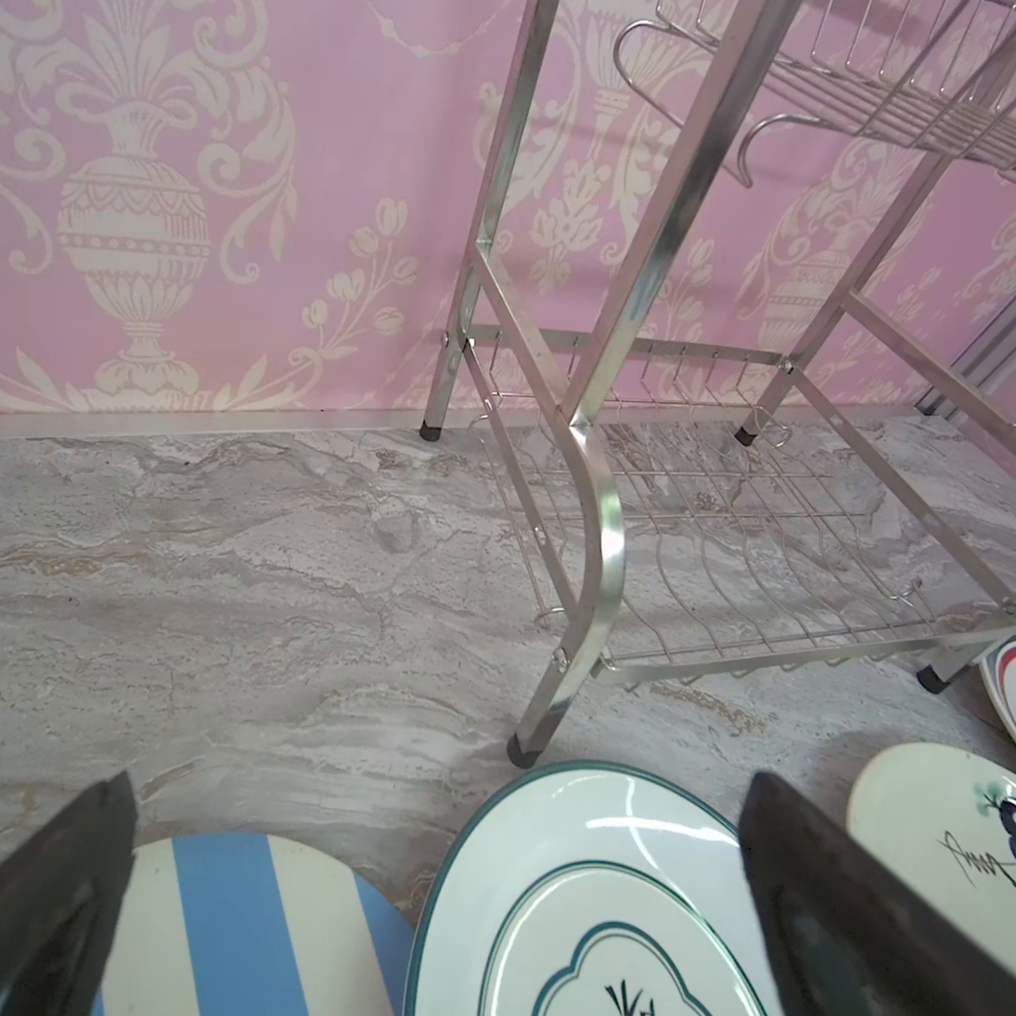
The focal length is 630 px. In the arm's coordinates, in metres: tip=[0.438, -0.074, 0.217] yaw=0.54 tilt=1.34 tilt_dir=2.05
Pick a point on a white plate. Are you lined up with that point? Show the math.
White plate: pixel (588, 908)
Where the gripper would land if lowered vertically: below the image
Error right in the image: about 0.121 m
Error up in the image: about 0.046 m
Image right, in the arm's axes = (cos(yaw), sin(yaw)) = (cos(0.54), sin(0.54)) = (0.858, 0.514)
Image up, in the arm's axes = (-sin(yaw), cos(yaw)) = (-0.514, 0.858)
Move = error right * image right + error up * image up = 0.121 * (0.858, 0.514) + 0.046 * (-0.514, 0.858) = (0.080, 0.102) m
New position = tip + move = (0.438, -0.074) + (0.080, 0.102) = (0.518, 0.028) m
Length of the move = sqrt(0.080^2 + 0.102^2) = 0.130 m
Lined up (within 0.02 m)? 0.130 >= 0.02, so no
